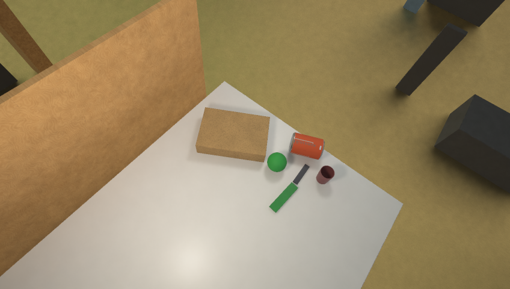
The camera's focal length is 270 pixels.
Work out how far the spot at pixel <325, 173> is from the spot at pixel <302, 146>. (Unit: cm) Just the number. 12.6
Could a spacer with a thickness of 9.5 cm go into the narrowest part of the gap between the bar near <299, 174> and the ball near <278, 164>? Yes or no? No
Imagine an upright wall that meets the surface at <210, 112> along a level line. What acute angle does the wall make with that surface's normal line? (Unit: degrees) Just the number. 0
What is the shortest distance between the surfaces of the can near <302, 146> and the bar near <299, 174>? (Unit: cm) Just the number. 2.4
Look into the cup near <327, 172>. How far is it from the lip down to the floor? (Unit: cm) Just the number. 5.1
